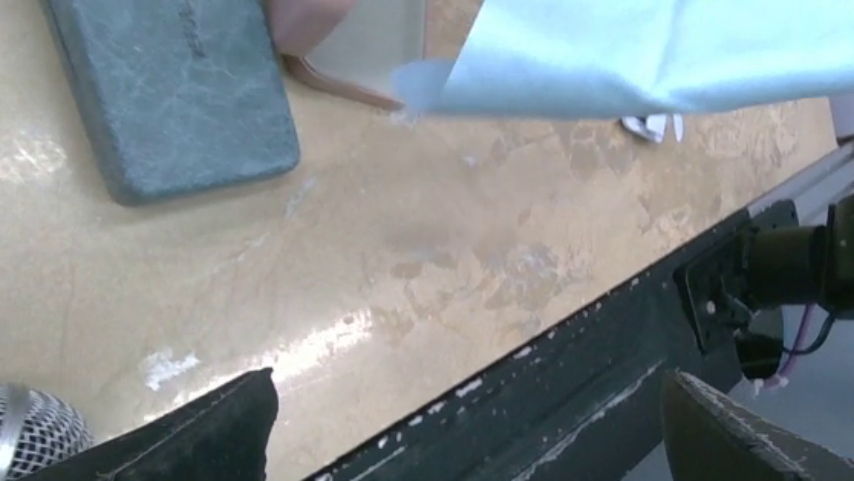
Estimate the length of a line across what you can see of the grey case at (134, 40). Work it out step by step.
True size ≈ 6.8 cm
Edges: (64, 61), (259, 6)
Size in the image = √((259 - 64)² + (61 - 6)²) = 203 px
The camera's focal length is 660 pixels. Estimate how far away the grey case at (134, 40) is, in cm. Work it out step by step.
Depth = focal length × true size / size in the image = 660 × 6.8 / 203 = 22.1 cm
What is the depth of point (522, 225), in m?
0.386
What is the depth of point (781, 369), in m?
0.564
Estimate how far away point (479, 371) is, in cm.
36.2
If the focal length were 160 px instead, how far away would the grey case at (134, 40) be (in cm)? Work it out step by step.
Depth = focal length × true size / size in the image = 160 × 6.8 / 203 = 5.4 cm
